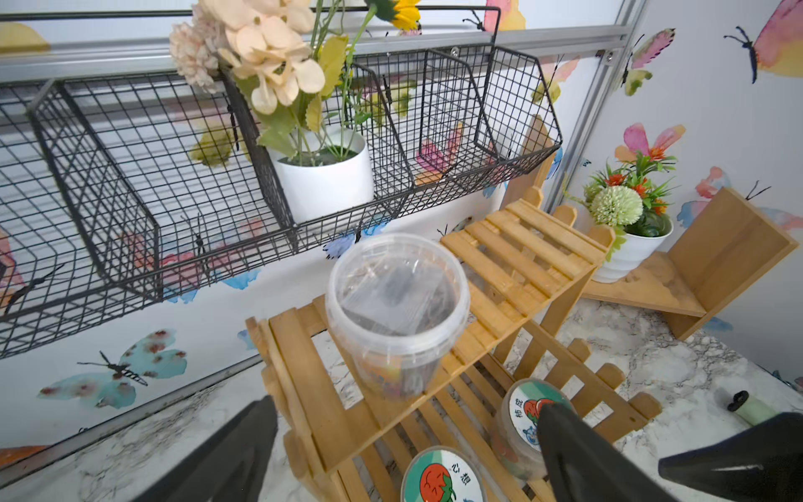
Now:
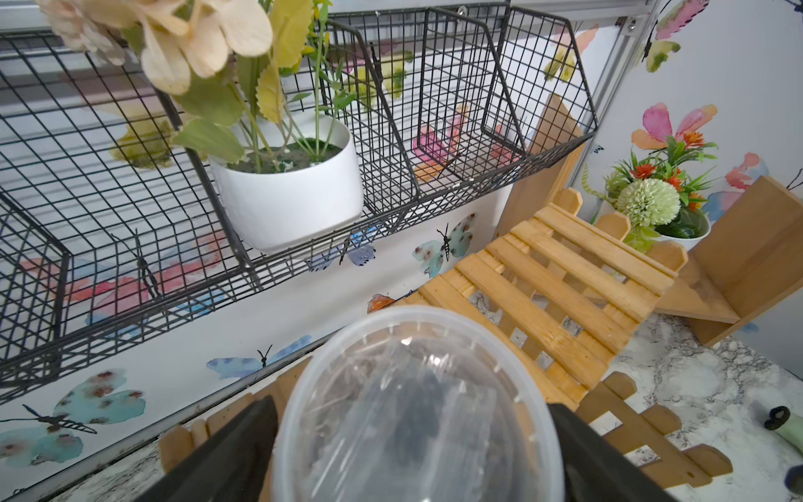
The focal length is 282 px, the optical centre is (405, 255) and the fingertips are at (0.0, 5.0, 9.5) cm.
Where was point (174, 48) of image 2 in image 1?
[271, 89]
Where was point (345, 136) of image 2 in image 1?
[361, 143]
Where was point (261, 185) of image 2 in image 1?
[302, 174]
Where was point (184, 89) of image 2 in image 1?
[271, 111]
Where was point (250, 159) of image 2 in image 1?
[296, 157]
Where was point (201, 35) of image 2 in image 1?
[288, 83]
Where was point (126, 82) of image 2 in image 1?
[212, 104]
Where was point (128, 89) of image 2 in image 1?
[212, 108]
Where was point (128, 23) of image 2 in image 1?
[248, 76]
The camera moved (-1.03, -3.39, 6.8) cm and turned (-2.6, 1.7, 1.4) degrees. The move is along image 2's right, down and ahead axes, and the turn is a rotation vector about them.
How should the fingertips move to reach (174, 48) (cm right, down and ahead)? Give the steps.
In image 1: (271, 89)
Lens distortion: small
Corrected for the turn = (271, 89) rotated by (2.6, -1.7, -1.4) degrees = (252, 72)
Shift in x = 252 - 174 = 78 px
Pixels from centre = 252 - 405 = -153 px
Depth = (focal length * move right - pixels from centre * move ahead) / shift = (282 * (-1.03) - (-153) * 6.8) / 78 = (-290.46 - (-1040.4)) / 78 = 749.94 / 78 = 9.6 cm
Right of the camera ~ -7.9 cm
Down from the camera ~ -6.6 cm
From the fingertips = (right, down, depth) - fingertips = (-7.9, -6.6, 9.6) - (0.0, 5.0, 9.5) = (-7.9, -11.6, 0.1) cm
Between the fingers? no
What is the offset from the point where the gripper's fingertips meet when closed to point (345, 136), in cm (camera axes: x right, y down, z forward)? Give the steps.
In image 1: (361, 143)
Lens distortion: small
Corrected for the turn = (361, 143) rotated by (2.6, -1.7, -1.4) degrees = (348, 129)
Shift in y = 129 - 136 = -7 px, too small to triangulate
Depth ~ 19.3 cm
Right of the camera ~ -4.1 cm
Down from the camera ~ -7.7 cm
From the fingertips = (right, down, depth) - fingertips = (-4.1, -7.7, 19.3) - (0.0, 5.0, 9.5) = (-4.1, -12.7, 9.8) cm
Between the fingers? no
